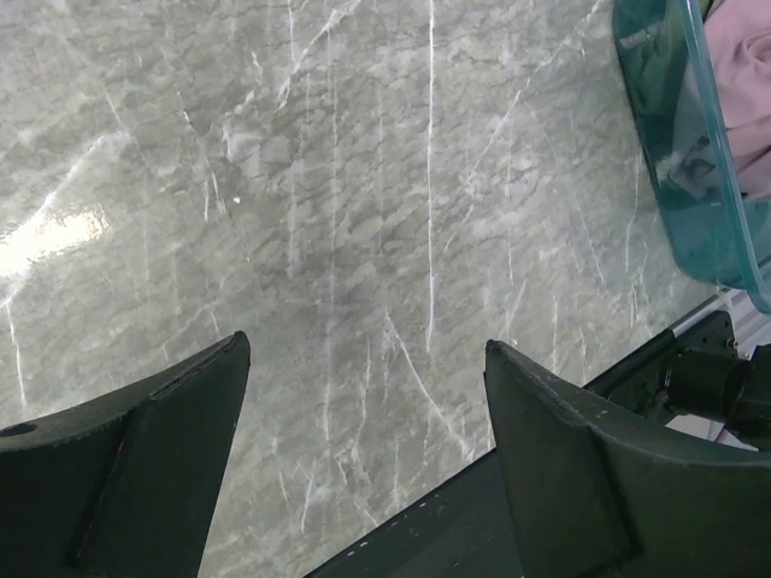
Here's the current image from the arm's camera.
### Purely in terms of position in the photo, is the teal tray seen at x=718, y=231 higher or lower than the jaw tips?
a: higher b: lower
a

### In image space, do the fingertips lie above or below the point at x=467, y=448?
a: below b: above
b

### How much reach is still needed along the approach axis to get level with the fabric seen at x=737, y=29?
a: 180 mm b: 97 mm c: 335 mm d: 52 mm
c

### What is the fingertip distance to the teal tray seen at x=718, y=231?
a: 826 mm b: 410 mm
b

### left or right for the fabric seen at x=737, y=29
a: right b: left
a

